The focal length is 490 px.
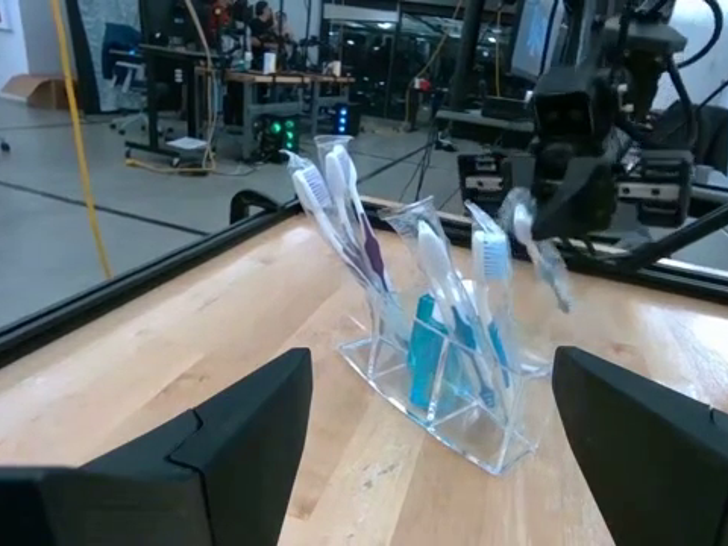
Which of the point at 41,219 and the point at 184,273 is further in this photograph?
the point at 41,219

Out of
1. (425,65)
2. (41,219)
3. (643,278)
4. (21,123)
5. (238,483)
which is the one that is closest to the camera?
(238,483)

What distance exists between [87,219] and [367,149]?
6.381ft

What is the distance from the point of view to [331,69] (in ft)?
12.54

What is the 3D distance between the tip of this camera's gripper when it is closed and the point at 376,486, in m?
0.22

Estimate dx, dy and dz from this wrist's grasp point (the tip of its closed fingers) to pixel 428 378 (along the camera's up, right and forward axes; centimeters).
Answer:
(-5.7, 3.2, 24.8)

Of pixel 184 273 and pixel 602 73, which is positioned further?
pixel 184 273

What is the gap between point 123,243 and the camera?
234.9 centimetres

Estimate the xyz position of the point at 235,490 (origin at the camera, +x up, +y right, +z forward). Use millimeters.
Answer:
(-30, -18, 68)

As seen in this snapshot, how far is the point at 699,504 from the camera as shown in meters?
0.06

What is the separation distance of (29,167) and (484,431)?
3.73 metres

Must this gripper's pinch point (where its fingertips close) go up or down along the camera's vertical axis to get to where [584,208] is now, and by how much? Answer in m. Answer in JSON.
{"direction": "up", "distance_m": 0.068}

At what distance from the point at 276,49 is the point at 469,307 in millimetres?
3501

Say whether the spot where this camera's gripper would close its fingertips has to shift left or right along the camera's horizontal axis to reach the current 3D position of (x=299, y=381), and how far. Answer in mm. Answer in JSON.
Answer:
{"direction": "left", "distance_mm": 27}

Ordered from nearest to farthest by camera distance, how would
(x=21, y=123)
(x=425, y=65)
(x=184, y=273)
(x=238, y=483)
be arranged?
(x=238, y=483) → (x=184, y=273) → (x=425, y=65) → (x=21, y=123)

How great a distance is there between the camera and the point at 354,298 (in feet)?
1.71

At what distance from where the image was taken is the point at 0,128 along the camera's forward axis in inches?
159.22

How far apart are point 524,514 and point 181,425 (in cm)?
28.0

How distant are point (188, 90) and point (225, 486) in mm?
4025

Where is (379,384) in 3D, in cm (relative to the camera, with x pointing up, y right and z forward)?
(-8.9, 1.3, 39.1)

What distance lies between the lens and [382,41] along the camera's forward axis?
3894 millimetres

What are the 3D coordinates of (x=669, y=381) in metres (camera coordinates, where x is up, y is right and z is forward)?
(-0.099, 0.279, 0.433)

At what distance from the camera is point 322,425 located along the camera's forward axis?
345mm

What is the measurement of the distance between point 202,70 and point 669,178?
3.64 m

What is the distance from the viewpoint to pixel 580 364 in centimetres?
9.2

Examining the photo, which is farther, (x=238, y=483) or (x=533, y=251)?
(x=533, y=251)

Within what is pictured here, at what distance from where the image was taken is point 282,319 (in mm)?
468
